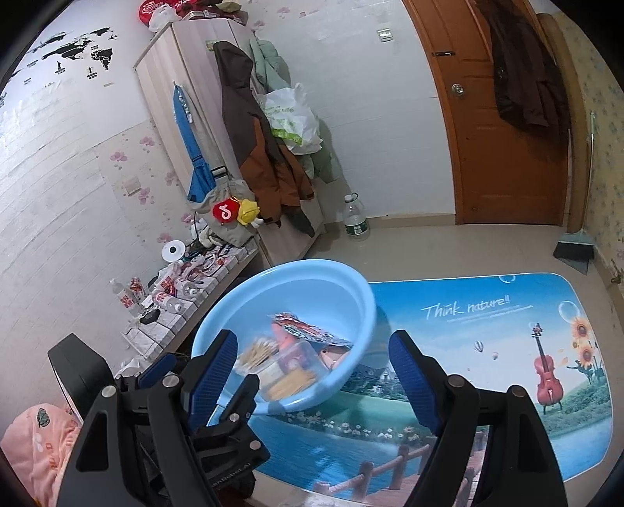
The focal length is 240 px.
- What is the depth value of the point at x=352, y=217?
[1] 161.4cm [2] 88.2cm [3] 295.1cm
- [1]
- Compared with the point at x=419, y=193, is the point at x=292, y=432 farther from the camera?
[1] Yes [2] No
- [2]
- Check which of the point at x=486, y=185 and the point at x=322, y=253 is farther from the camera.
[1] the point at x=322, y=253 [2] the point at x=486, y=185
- [1]
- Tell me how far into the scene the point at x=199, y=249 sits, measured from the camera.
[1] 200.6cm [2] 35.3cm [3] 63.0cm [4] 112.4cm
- [4]
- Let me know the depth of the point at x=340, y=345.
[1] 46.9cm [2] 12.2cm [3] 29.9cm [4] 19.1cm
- [3]
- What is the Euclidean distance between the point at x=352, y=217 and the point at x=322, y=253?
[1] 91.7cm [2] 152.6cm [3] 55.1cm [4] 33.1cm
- [4]
